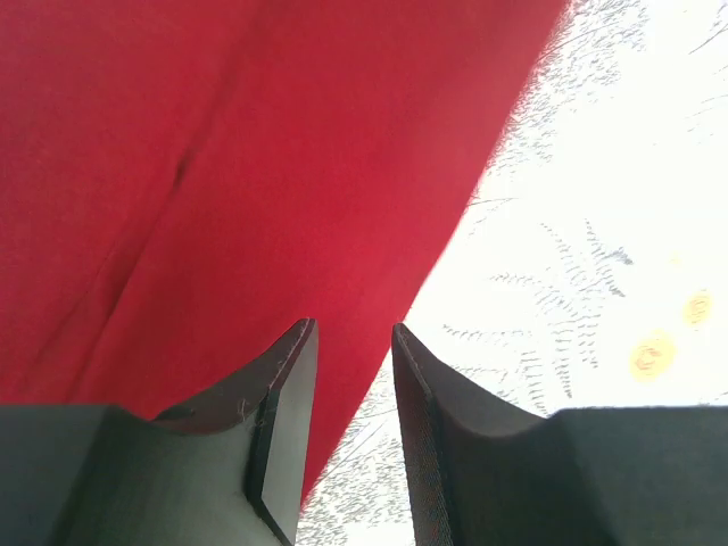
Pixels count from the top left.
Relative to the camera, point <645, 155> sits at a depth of 23.8cm.
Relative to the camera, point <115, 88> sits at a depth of 17.0cm.
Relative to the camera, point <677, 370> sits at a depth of 27.4cm.
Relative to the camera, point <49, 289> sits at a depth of 17.8cm.
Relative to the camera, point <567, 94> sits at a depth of 21.9cm.
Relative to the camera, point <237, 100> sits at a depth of 18.3cm.
